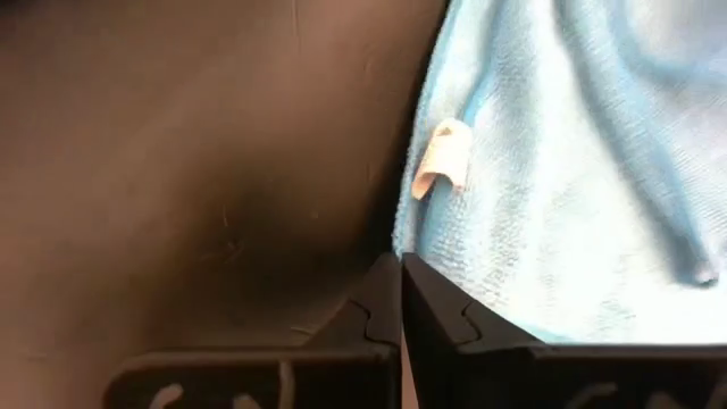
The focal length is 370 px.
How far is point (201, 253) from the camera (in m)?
0.10
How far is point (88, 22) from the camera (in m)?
0.09
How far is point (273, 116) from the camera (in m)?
0.11
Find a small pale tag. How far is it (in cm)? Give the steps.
Position in the image: (443, 159)
Endpoints: (423, 155), (467, 169)
Size in pixels = sqrt((467 - 423)^2 + (169 - 155)^2) = 46 px
Actual size ≈ 1.6 cm
Depth = focal length * actual size / size in pixels = 370 * 1.6 / 46 = 12.9 cm
